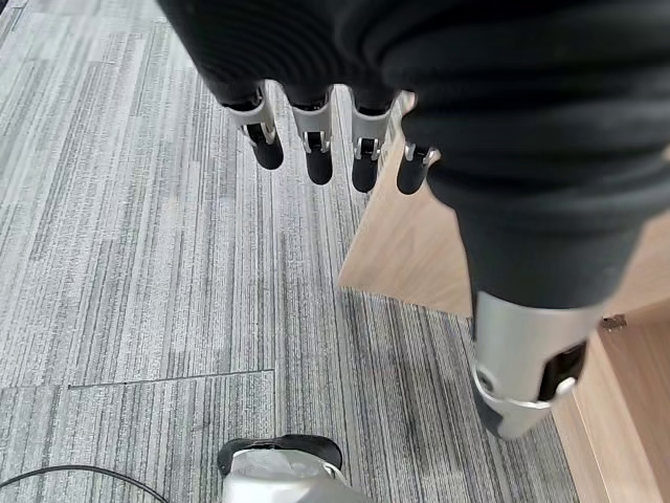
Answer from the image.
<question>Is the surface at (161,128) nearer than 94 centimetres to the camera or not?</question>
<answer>yes</answer>
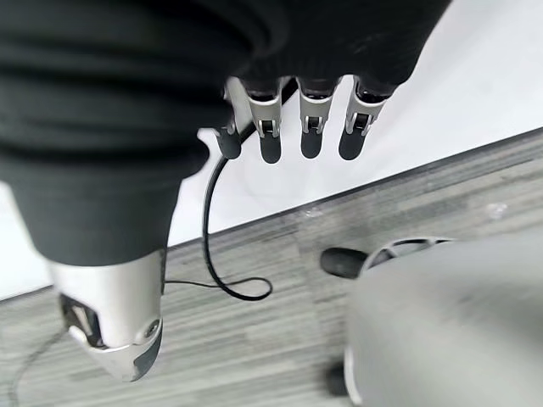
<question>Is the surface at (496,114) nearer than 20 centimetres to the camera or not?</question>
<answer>no</answer>
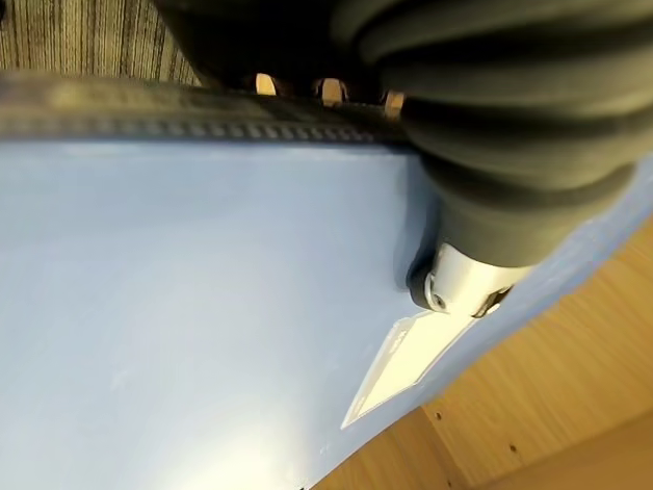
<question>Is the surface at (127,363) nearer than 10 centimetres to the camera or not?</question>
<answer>yes</answer>
